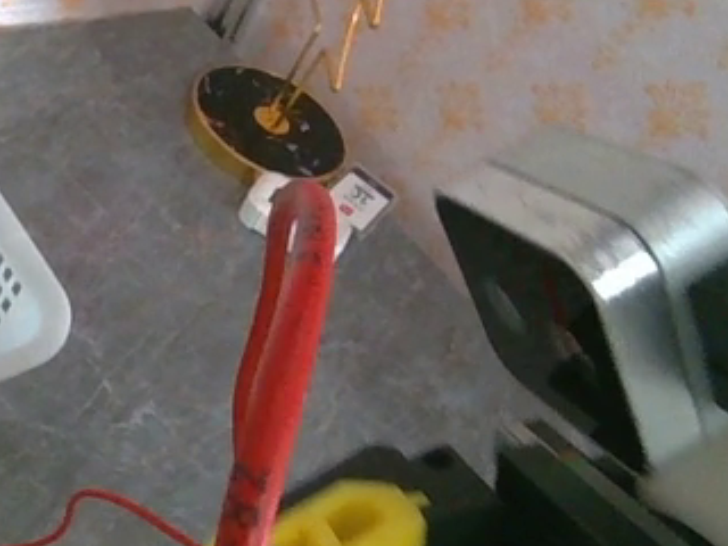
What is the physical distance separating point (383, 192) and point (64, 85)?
30.5 cm

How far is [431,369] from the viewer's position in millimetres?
738

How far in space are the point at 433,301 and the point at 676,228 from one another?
2.224 feet

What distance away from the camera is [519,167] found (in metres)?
0.140

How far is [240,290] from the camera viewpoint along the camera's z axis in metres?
0.684

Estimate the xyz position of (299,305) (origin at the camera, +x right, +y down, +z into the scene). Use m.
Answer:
(-0.005, 0.003, 0.071)

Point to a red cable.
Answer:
(265,376)

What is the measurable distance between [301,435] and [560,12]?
410 millimetres

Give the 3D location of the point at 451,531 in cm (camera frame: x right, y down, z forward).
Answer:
(1.5, 4.6, 16.5)

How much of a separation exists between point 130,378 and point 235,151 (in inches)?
10.15

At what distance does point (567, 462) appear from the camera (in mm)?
172

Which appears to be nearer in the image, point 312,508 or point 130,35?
point 312,508

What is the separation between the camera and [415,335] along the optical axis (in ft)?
2.480

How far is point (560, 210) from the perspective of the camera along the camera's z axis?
12.8cm

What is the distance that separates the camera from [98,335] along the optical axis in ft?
1.928

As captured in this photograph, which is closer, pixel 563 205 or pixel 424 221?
pixel 563 205

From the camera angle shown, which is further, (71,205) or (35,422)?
(71,205)

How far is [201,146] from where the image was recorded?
0.772 metres
